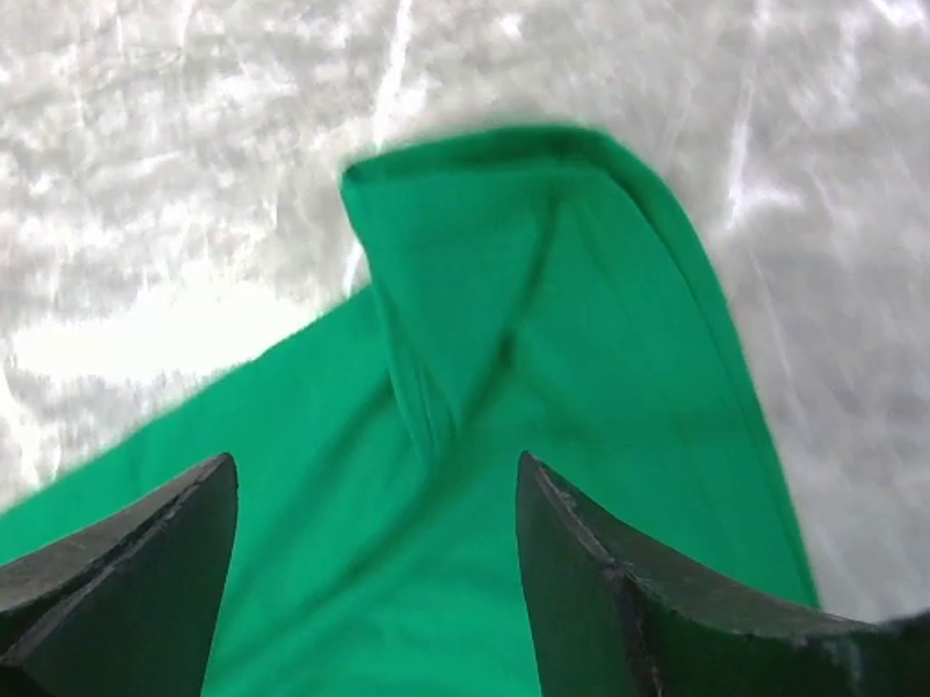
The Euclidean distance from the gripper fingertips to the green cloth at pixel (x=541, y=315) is 10.8 cm.
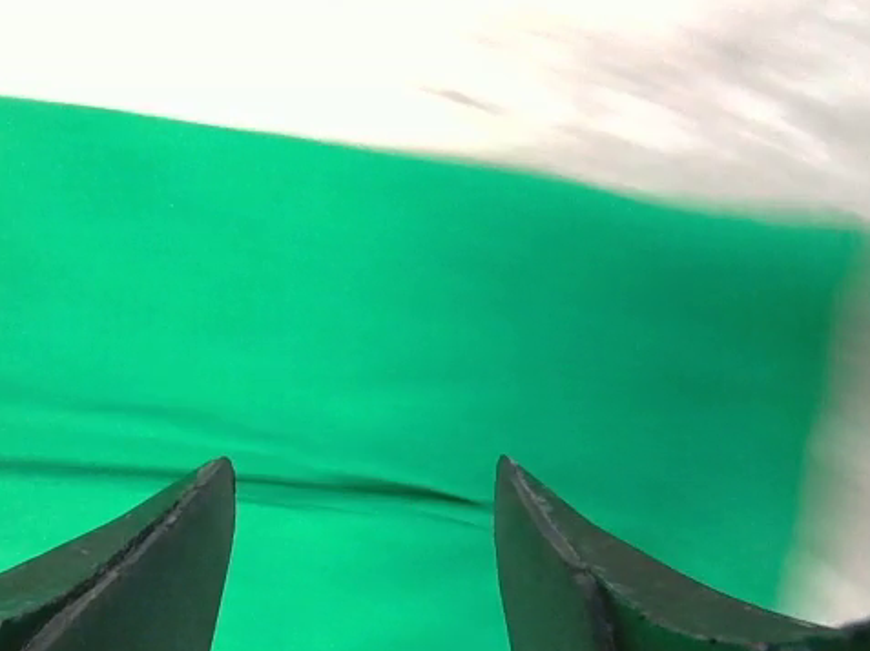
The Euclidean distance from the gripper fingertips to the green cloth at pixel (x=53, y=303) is 14.8 cm.
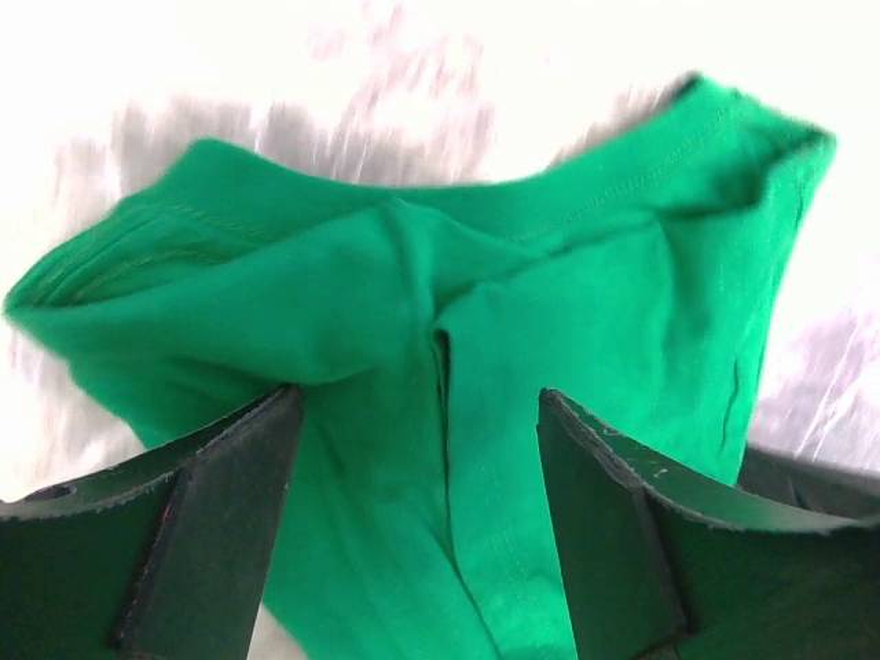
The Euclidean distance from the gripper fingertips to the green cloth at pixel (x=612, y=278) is 9.1 cm.
